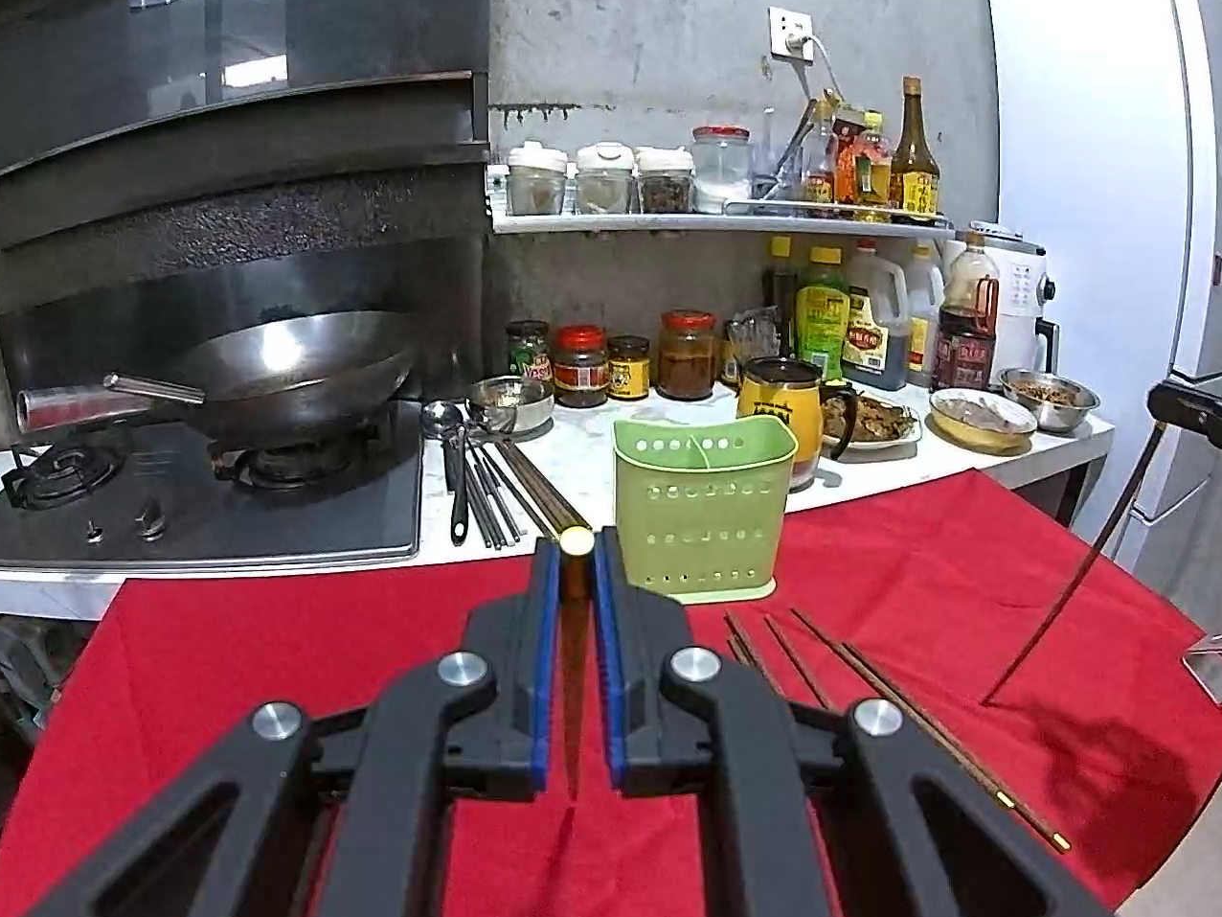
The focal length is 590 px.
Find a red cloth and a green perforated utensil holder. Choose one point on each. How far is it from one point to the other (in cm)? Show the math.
Red cloth: at (284, 649), depth ~ 39.5 cm
Green perforated utensil holder: at (701, 505), depth ~ 42.3 cm
Offset across the image ~ 33.9 cm
Depth offset = 42.3 - 39.5 = 2.8 cm
Total distance = sqrt(offset across the image**2 + depth offset**2) = sqrt(33.9**2 + 2.8**2) = 34.0 cm
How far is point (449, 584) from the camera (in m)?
0.483
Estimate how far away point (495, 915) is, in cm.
21.5
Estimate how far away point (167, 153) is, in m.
0.655
